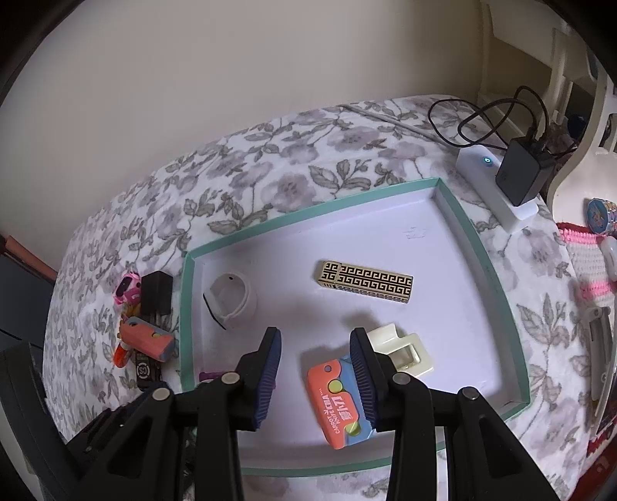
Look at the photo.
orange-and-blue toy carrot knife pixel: (339, 400)
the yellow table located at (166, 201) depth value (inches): no yellow table in view
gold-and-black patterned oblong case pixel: (366, 282)
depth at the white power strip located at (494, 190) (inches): 7
